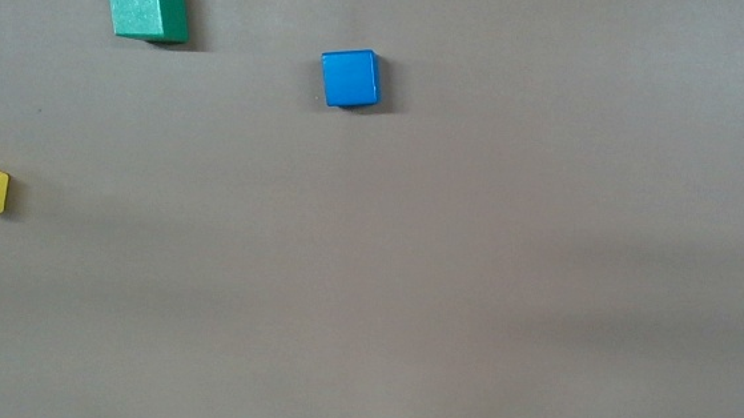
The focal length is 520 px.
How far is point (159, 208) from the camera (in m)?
0.592
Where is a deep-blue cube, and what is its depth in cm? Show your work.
Position in the image: (352, 76)
Edges: (325, 81), (378, 76)
Size in the image = √((378 - 325)² + (81 - 76)²) = 53 px
True size ≈ 5.2 cm
Distance from the camera = focal length × true size / size in the image = 520 × 5.2 / 53 = 51.0 cm
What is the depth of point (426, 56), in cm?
53.5
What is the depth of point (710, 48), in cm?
52.5
